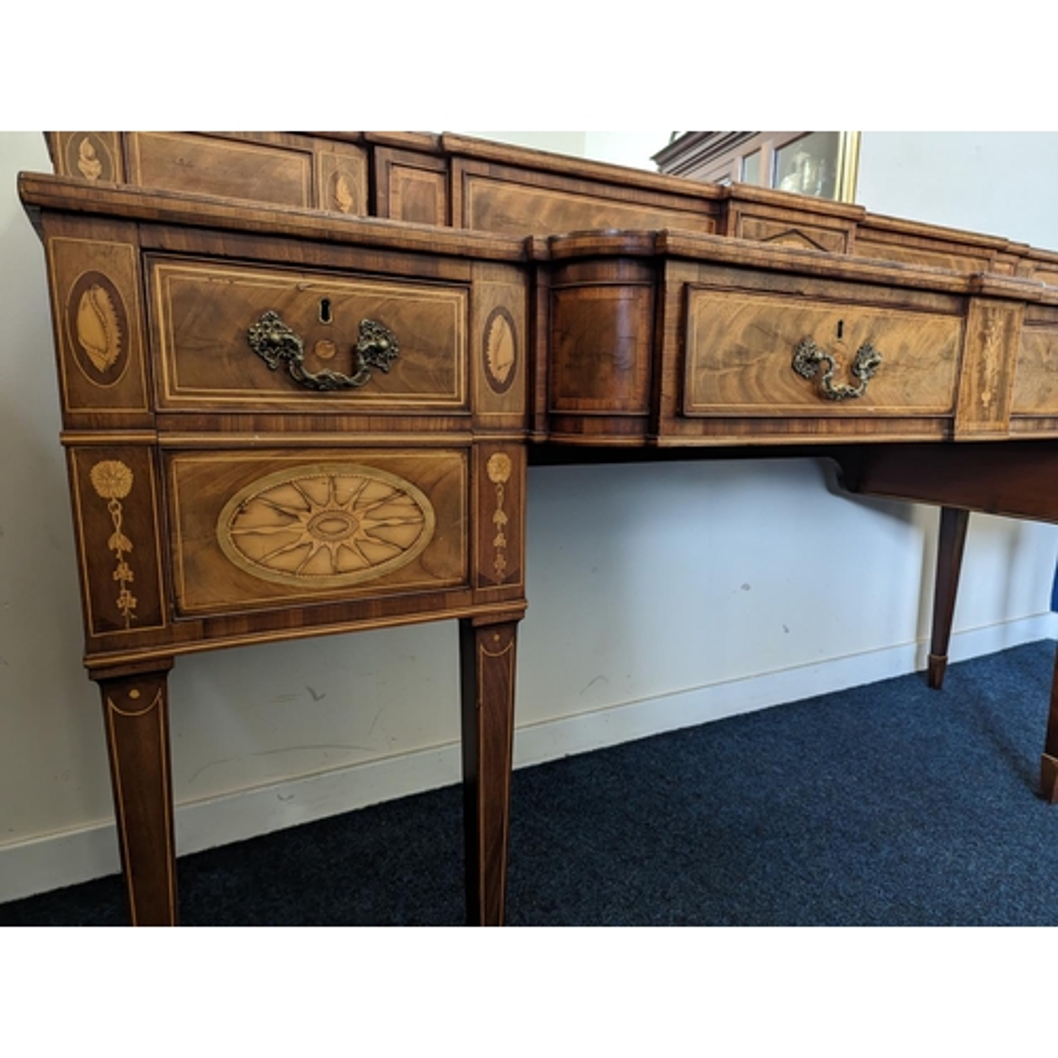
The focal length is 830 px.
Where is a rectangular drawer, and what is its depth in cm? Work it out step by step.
Location: (314, 331)
Edges: (153, 322), (466, 352)
Size in the image = √((466 − 153)² + (352 − 322)²) = 314 px
Real size ≈ 31.2 cm
Distance from the camera = focal length × real size / size in the image = 830 × 31.2 / 314 = 82.5 cm
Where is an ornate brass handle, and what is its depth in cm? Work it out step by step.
Location: (293, 352)
Edges: (250, 345), (392, 360)
Size in the image = √((392 − 250)² + (360 − 345)²) = 143 px
Real size ≈ 14.0 cm
Distance from the camera = focal length × real size / size in the image = 830 × 14.0 / 143 = 81.3 cm
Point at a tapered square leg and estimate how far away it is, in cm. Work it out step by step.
Location: (487, 760)
Edges: (485, 923), (487, 623)
Size in the image = √((487 − 485)² + (923 − 623)²) = 300 px
Real size ≈ 36.4 cm
Distance from the camera = focal length × real size / size in the image = 830 × 36.4 / 300 = 100.7 cm
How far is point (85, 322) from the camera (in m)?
0.751
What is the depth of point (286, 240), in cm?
80.1
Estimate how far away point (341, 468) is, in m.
0.859
